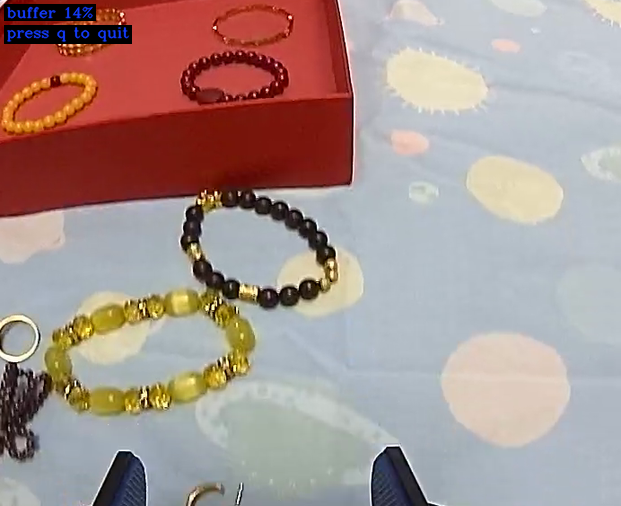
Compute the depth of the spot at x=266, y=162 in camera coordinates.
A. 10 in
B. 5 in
A.
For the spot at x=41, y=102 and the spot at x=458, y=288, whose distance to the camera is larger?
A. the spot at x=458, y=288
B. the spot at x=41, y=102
B.
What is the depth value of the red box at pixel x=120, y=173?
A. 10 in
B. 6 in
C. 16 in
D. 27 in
A.
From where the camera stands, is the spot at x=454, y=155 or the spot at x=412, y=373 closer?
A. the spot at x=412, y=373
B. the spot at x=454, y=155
A.
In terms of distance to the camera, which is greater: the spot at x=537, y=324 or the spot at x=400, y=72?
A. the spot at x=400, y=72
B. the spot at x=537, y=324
A.
